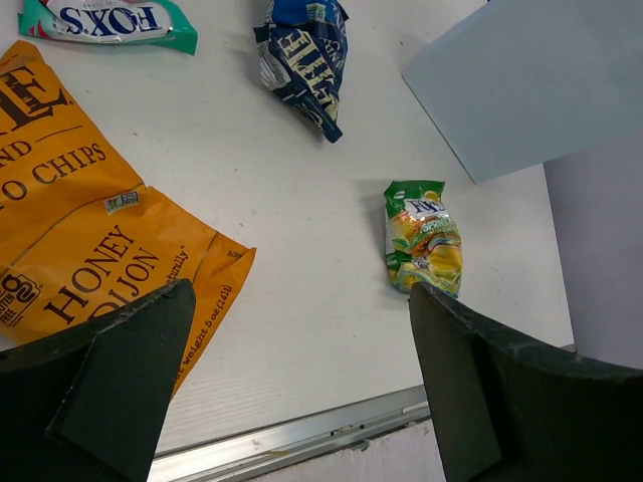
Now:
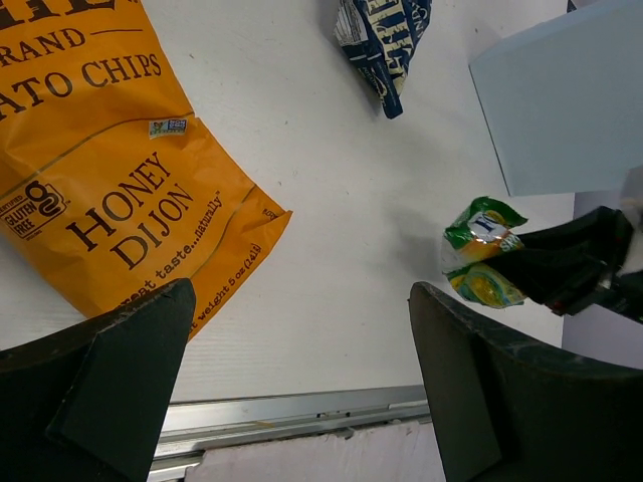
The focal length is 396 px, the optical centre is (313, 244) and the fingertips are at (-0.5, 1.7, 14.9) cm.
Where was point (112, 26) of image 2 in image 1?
[53, 130]
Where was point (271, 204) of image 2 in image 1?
[235, 245]
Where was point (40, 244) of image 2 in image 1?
[24, 328]
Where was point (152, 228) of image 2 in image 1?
[122, 292]
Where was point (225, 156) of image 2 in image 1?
[183, 212]
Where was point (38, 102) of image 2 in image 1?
[1, 209]
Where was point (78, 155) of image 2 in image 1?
[44, 244]
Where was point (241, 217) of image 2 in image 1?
[208, 263]
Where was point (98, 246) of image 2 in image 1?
[76, 318]
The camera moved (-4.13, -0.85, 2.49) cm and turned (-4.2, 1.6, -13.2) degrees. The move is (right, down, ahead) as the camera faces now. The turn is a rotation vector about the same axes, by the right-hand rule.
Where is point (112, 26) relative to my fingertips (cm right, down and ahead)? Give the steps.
Match in image 1: (53, 130)
Lens distortion: small
Corrected for the turn = (53, 130) rotated by (4.2, -1.6, 13.2) degrees = (67, 34)
Shift in x = 67 - 112 = -45 px
Pixels from centre = 67 - 313 = -246 px
Depth = (focal length * move right - pixels from centre * move ahead) / shift = (396 * (-4.13) - (-246) * 2.49) / (-45) = (-1635.48 - (-612.54)) / (-45) = -1022.94 / (-45) = 22.7 cm
Right of the camera ≈ -11.7 cm
Down from the camera ≈ -12.7 cm
From the fingertips = (right, down, depth) - fingertips = (-11.7, -12.7, 22.7) - (-0.5, 1.7, 14.9) = (-11.2, -14.4, 7.8) cm
Between the fingers? no
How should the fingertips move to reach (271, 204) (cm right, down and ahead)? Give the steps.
Match in image 1: (235, 245)
Lens distortion: small
Corrected for the turn = (235, 245) rotated by (4.2, -1.6, 13.2) degrees = (228, 197)
Shift in x = 228 - 271 = -43 px
Pixels from centre = 228 - 313 = -85 px
Depth = (focal length * move right - pixels from centre * move ahead) / shift = (396 * (-4.13) - (-85) * 2.49) / (-43) = (-1635.48 - (-211.65)) / (-43) = -1423.83 / (-43) = 33.1 cm
Right of the camera = (x - centre x) * depth / focal length = (271 - 313) * 33.1 / 396 = -3.5 cm
Down from the camera = (y - centre y) * depth / focal length = (204 - 244) * 33.1 / 396 = -3.3 cm
From the fingertips = (right, down, depth) - fingertips = (-3.5, -3.3, 33.1) - (-0.5, 1.7, 14.9) = (-3.0, -5.0, 18.2) cm
Between the fingers? no
